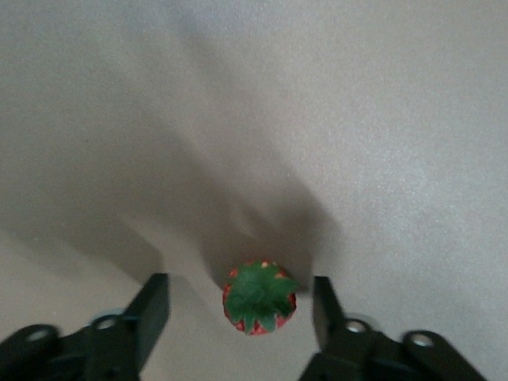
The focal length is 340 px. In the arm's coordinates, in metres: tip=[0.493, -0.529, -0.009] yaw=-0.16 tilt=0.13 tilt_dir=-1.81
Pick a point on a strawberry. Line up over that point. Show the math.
Strawberry: at (259, 297)
Going straight down, the gripper lands at: (240, 302)
Gap right in the picture ≈ 0.010 m
Gap up in the picture ≈ 0.011 m
Picture right, in the arm's axes = (cos(yaw), sin(yaw)) = (cos(-0.16), sin(-0.16)) = (0.987, -0.159)
Picture up, in the arm's axes = (-sin(yaw), cos(yaw)) = (0.159, 0.987)
Move = gap right * picture right + gap up * picture up = 0.010 * (0.987, -0.159) + 0.011 * (0.159, 0.987) = (0.012, 0.009) m
New position = tip + move = (0.493, -0.529) + (0.012, 0.009) = (0.505, -0.520) m
Length of the move = sqrt(0.012^2 + 0.009^2) = 0.015 m
Lined up already (within 0.02 m)? 0.015 < 0.02, so yes
